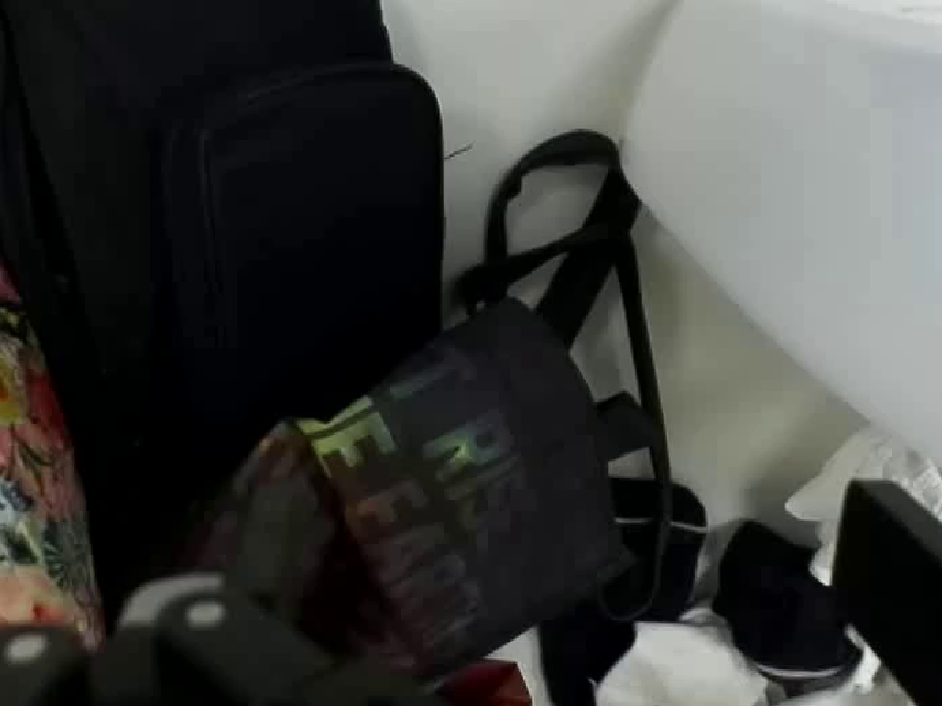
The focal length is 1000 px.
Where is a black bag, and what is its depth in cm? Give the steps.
Location: (195, 127)
Opposite edges: (1, 254), (429, 91)
Size in pixels = sqrt((429 - 1)**2 + (254 - 91)**2) = 458 px
Actual size ~ 16.9 cm
Depth = focal length * actual size / size in pixels = 1000 * 16.9 / 458 = 36.9 cm
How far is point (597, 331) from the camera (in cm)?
46.0
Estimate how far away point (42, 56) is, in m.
0.349
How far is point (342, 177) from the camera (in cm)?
36.6
